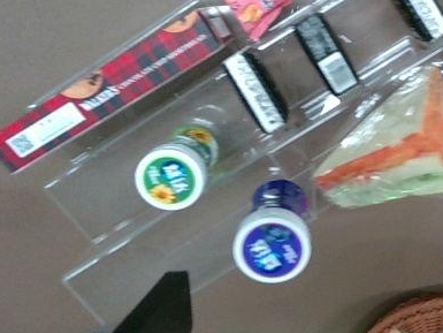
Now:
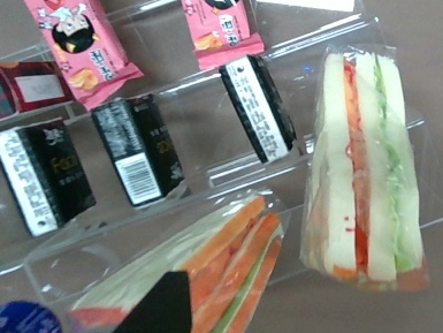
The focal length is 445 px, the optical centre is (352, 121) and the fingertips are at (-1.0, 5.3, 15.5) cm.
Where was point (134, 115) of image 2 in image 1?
[325, 24]
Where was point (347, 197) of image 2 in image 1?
out of view
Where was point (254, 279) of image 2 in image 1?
out of view
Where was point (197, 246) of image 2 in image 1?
[421, 99]
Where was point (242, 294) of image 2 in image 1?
out of view
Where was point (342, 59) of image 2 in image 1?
out of view
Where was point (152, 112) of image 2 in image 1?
[328, 22]
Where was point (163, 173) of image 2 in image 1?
[351, 67]
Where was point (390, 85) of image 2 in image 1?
out of view
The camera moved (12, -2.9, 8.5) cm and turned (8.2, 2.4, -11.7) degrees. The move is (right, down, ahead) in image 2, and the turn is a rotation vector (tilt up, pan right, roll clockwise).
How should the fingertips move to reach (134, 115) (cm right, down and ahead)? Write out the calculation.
In image 1: (325, 24)
Lens distortion: small
Without the rotation = (325, 24) rotated by (-8.2, -2.4, 11.7) degrees = (321, 83)
Disparity in x = 321 − 134 = 187 px
Pixels from centre = 321 − 352 = -31 px
Depth = (focal length × move right − pixels from centre × move ahead) / disparity = (445 × 12 − (-31) × 8.5) / 187 = (5340 − (-263.5)) / 187 = 5603.5 / 187 = 30.0 cm
Right of the camera ≈ -14.8 cm
Down from the camera ≈ -0.4 cm
From the fingertips = (right, down, depth) − fingertips = (-14.8, -0.4, 30.0) − (-1.0, 5.3, 15.5) = (-13.8, -5.7, 14.5) cm
Would the fingertips close on that exact spot? no
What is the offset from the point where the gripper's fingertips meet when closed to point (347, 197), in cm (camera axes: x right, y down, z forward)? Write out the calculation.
In image 1: out of view, so can't triangulate
Depth by eye ≈ 22.0 cm
Right of the camera = (x − centre x) × depth / focal length = (347 − 352) × 22.0 / 445 = -0.2 cm
Down from the camera = (y − centre y) × depth / focal length = (197 − 121) × 22.0 / 445 = 3.8 cm
From the fingertips = (right, down, depth) − fingertips = (-0.2, 3.8, 22.0) − (-1.0, 5.3, 15.5) = (0.8, -1.5, 6.5) cm
Would the fingertips close on that exact spot? no
